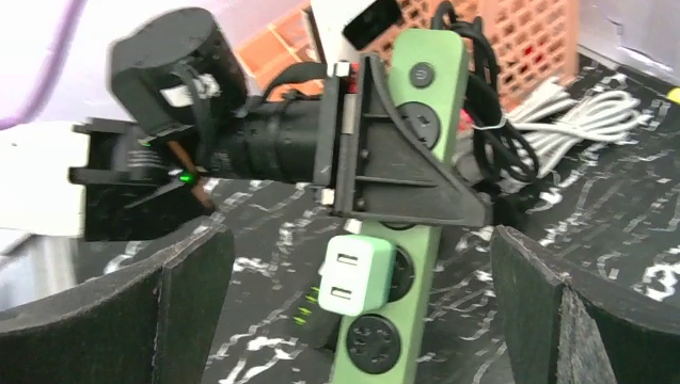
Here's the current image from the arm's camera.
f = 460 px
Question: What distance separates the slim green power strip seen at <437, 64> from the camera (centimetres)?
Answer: 28.6 cm

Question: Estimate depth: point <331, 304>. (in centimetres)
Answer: 25.0 cm

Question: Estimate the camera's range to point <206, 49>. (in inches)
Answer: 10.5 in

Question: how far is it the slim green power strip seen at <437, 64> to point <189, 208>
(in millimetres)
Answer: 193 mm

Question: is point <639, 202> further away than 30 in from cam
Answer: no

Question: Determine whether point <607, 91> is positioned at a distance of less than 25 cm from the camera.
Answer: no

